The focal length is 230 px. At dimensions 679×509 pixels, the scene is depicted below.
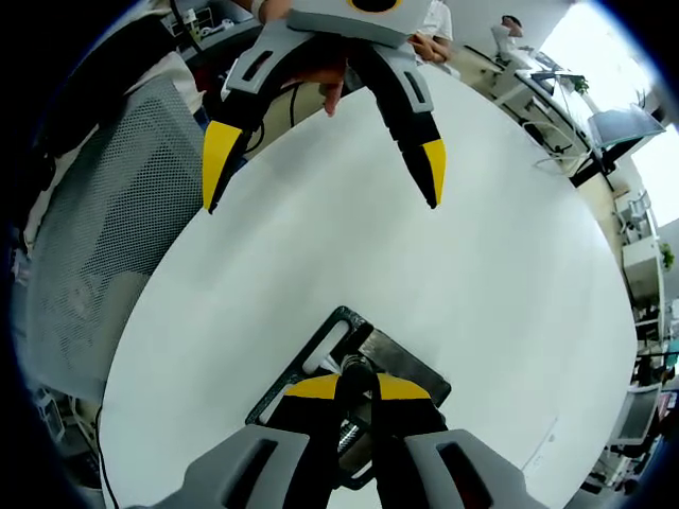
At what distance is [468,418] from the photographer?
0.179m

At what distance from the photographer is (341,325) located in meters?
0.190

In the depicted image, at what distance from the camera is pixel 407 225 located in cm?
21.9

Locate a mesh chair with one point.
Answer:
(97, 244)

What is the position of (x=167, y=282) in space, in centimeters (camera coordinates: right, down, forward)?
(-19.5, 1.4, 18.1)

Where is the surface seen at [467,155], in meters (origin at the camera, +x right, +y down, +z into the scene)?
(0.164, -0.160, 0.256)

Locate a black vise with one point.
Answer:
[319, 360]

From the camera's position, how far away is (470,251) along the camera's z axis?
8.68 inches

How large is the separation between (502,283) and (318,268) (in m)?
0.204

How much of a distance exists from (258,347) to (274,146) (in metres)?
0.220

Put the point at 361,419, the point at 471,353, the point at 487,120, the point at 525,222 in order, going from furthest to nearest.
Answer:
the point at 487,120, the point at 525,222, the point at 471,353, the point at 361,419

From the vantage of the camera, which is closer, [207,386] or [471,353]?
[207,386]

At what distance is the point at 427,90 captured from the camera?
0.381 feet

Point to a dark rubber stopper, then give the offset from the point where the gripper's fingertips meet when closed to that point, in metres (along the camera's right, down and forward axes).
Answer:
(358,371), offset (0.000, -0.002, -0.004)

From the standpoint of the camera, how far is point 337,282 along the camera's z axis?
0.654 ft

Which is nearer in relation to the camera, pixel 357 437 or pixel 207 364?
pixel 357 437

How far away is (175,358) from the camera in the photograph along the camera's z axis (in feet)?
0.541

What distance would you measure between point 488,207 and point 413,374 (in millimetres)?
221

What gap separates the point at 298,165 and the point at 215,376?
23.3cm

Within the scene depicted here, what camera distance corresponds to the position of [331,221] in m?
0.212
